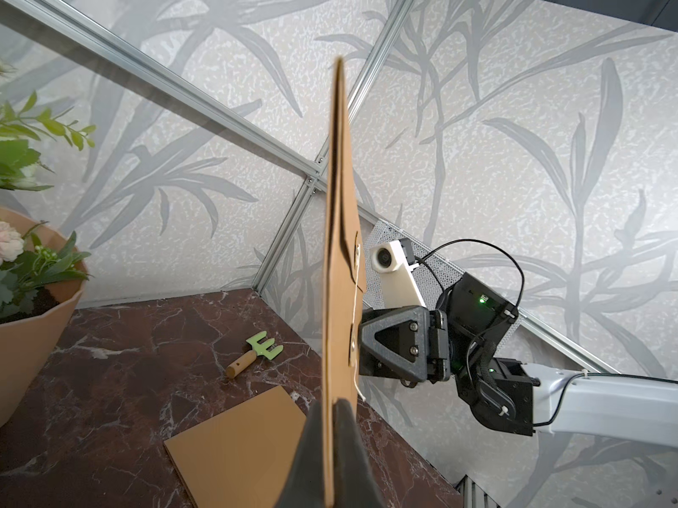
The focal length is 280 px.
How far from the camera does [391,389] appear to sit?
0.760 m

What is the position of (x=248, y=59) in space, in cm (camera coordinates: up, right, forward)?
(33.9, -17.0, 52.3)

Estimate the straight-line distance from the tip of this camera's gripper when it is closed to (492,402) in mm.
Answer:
303

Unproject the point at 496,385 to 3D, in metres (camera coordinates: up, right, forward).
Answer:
(-0.142, 0.181, 0.335)

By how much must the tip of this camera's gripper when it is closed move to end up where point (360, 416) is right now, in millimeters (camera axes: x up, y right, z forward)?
(-295, 50, 553)

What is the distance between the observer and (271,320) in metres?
0.773

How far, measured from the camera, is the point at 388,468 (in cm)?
56.2

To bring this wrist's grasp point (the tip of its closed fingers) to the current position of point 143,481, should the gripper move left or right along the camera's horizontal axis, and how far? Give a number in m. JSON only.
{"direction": "left", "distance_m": 0.228}

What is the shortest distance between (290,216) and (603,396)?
0.755 m

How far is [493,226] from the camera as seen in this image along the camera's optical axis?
2.228 ft

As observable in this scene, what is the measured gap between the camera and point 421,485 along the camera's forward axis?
1.882ft

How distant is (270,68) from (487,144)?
1.701 feet

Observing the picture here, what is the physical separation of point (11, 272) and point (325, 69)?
668 mm

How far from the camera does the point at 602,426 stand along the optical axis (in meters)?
0.315

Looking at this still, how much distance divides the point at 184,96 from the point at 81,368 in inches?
15.85

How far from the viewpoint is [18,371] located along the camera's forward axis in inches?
9.60

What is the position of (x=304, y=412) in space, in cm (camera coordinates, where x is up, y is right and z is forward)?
(-29.5, -6.9, 56.4)

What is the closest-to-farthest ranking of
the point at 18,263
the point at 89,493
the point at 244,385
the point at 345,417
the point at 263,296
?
1. the point at 345,417
2. the point at 18,263
3. the point at 89,493
4. the point at 244,385
5. the point at 263,296

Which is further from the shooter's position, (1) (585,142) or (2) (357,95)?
(2) (357,95)

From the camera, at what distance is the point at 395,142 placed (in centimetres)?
77.8

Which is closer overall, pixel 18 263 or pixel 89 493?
pixel 18 263

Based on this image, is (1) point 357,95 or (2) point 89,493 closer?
(2) point 89,493

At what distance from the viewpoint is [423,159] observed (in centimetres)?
74.7

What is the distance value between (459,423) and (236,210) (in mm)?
730

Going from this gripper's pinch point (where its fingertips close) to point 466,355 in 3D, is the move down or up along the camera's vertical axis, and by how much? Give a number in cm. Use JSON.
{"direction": "down", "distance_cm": 6.5}

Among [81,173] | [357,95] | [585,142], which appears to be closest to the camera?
[81,173]

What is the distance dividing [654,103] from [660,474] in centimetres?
66.7
